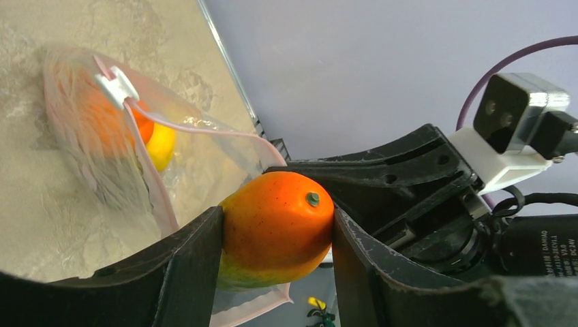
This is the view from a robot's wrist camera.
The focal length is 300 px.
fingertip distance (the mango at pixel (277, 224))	2.2 centimeters.
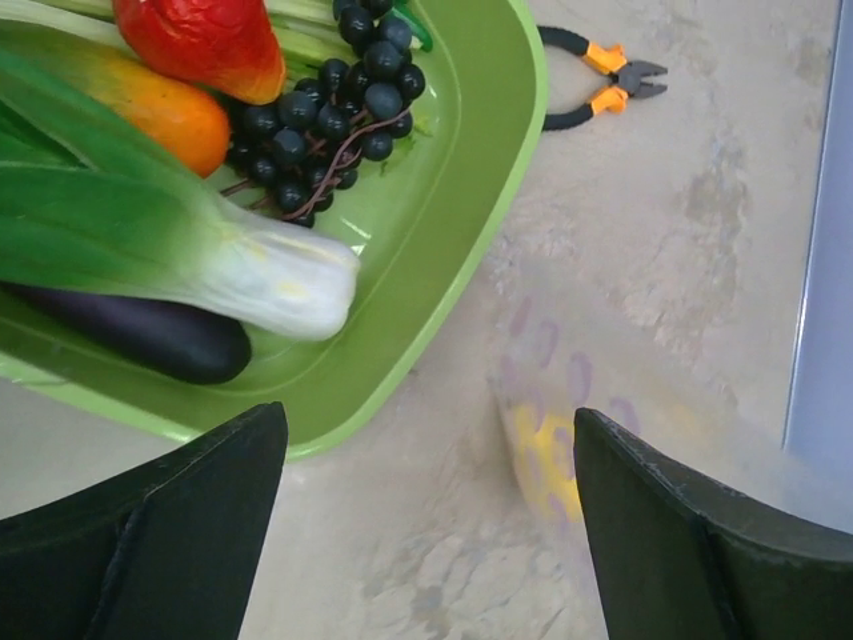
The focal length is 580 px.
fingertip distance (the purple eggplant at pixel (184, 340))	17.1 centimeters.
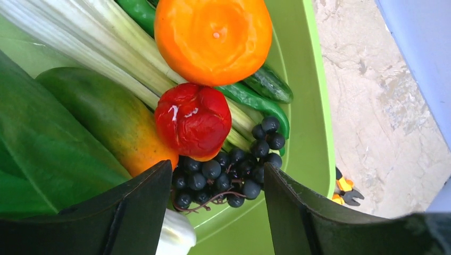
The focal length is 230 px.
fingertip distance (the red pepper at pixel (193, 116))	3.9 centimeters.
